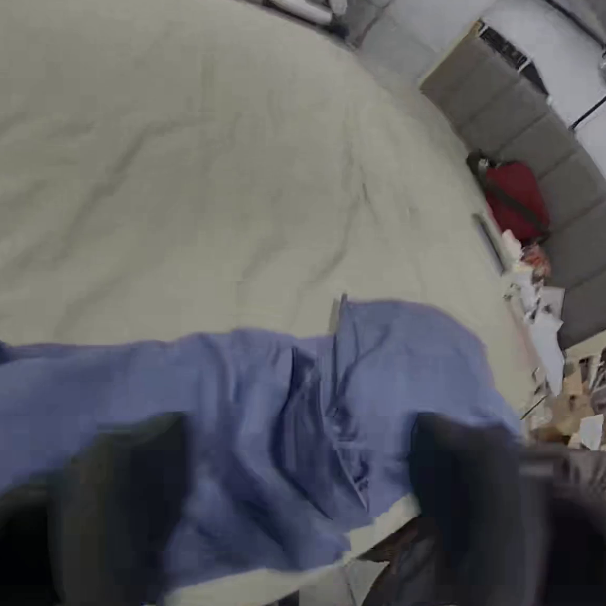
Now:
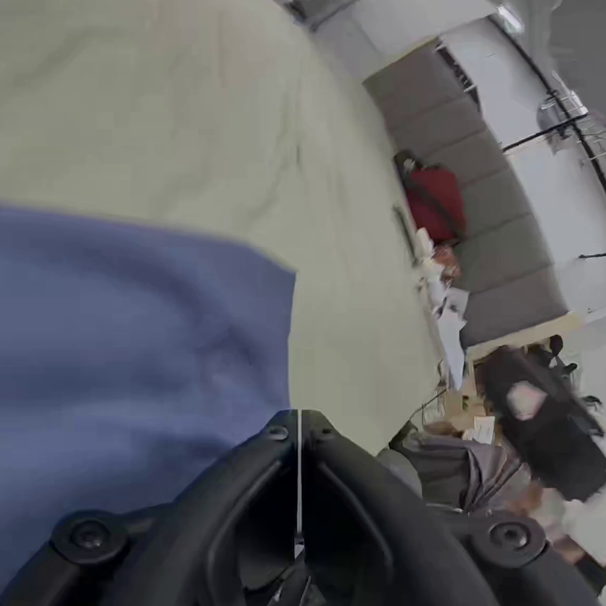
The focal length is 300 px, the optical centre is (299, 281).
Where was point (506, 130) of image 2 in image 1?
[570, 104]
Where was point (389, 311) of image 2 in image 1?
[477, 329]
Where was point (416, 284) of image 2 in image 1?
[505, 294]
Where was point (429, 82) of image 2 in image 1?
[483, 72]
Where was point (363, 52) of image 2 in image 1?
[414, 54]
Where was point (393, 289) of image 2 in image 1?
[480, 305]
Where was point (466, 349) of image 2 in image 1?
[565, 351]
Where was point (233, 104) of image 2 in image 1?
[293, 159]
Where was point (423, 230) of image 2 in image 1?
[508, 232]
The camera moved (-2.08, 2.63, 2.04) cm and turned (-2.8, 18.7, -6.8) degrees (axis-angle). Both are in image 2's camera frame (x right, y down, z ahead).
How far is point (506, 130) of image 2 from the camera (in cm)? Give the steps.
Match in image 1: (570, 104)
Lens distortion: too large to triangulate
Depth ≈ 348.4 cm
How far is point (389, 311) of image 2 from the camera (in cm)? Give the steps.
Match in image 1: (477, 329)
Lens distortion: too large to triangulate
Depth ≈ 42.2 cm
